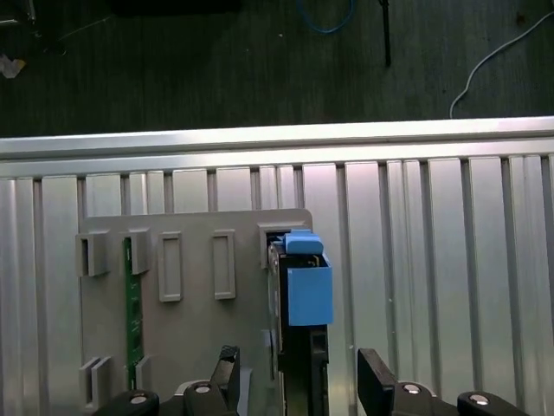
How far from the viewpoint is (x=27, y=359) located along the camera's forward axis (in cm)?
30.2

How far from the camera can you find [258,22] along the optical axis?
1.13 metres

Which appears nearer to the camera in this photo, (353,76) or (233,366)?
(233,366)

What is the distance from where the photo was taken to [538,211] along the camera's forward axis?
1.060ft

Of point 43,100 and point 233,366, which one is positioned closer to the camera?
point 233,366

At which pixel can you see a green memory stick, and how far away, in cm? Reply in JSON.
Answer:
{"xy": [134, 304], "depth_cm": 28.5}

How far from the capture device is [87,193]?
1.008ft

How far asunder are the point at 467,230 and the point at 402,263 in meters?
0.07

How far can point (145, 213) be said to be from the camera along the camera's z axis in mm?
308

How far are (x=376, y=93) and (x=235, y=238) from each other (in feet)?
3.30

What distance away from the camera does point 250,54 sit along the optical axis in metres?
1.12

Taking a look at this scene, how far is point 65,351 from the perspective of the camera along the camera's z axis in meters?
0.30

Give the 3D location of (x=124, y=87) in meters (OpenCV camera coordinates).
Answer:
(-0.496, -0.403, 1.101)

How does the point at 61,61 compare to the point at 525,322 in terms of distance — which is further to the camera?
the point at 61,61

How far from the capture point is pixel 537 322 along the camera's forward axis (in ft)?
1.05

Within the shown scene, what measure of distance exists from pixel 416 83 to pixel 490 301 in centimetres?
101.7

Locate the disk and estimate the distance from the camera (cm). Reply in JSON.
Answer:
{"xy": [305, 286], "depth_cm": 15.5}

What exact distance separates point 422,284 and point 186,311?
0.713 ft

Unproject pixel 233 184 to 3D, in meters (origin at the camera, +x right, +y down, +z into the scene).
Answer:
(-0.040, -0.026, 0.314)
